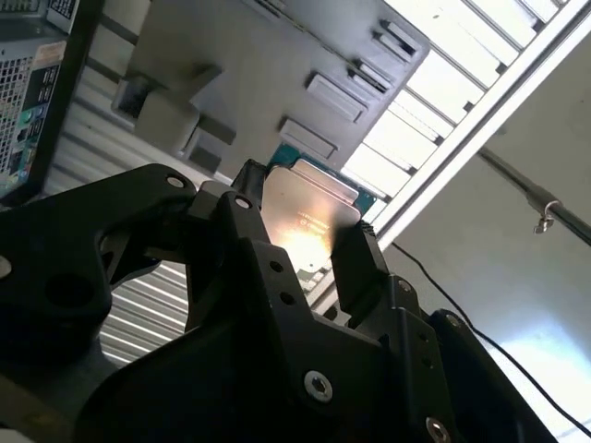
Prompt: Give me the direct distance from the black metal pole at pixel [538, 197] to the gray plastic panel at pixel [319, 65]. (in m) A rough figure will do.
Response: ~0.39 m.

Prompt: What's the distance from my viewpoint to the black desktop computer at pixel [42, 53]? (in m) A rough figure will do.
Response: ~0.27 m.

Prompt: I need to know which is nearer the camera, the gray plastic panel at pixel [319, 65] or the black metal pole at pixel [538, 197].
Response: The gray plastic panel.

